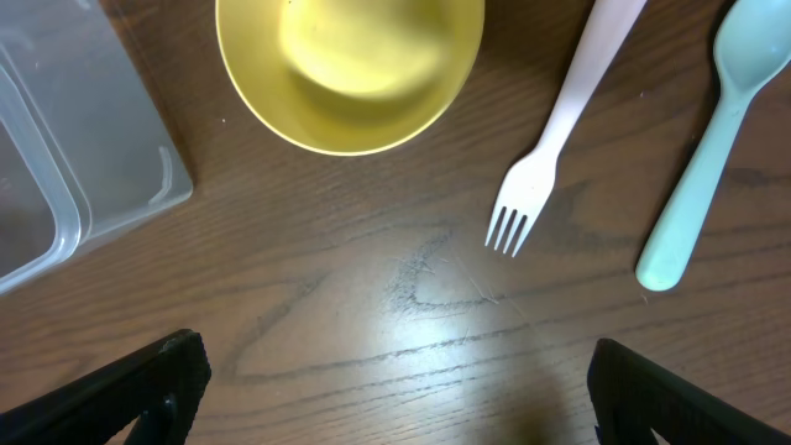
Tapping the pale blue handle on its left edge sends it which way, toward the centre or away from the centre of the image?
away from the centre

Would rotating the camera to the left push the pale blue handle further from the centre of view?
yes

